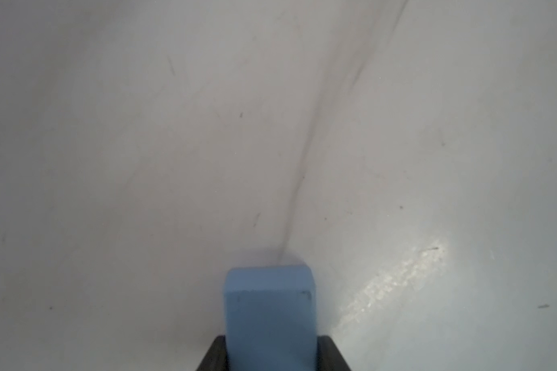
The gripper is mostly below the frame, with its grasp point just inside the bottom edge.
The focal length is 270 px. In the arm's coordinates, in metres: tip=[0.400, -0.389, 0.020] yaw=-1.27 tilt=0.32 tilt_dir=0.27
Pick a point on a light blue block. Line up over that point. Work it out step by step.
Light blue block: pixel (270, 295)
Going straight down, the gripper lands at: (274, 352)
Error right in the image ≈ -0.001 m
Error up in the image ≈ 0.026 m
Image right, in the arm's axes = (cos(yaw), sin(yaw)) = (cos(-1.27), sin(-1.27)) = (0.296, -0.955)
Image up, in the arm's axes = (-sin(yaw), cos(yaw)) = (0.955, 0.296)
Move = error right × image right + error up × image up = -0.001 × (0.296, -0.955) + 0.026 × (0.955, 0.296) = (0.025, 0.009) m
Goal = tip + move = (0.400, -0.389) + (0.025, 0.009) = (0.425, -0.380) m
Distance to move = √(0.025² + 0.009²) = 0.027 m
Lined up before the move (within 0.02 m)? 0.027 ≥ 0.02, so no
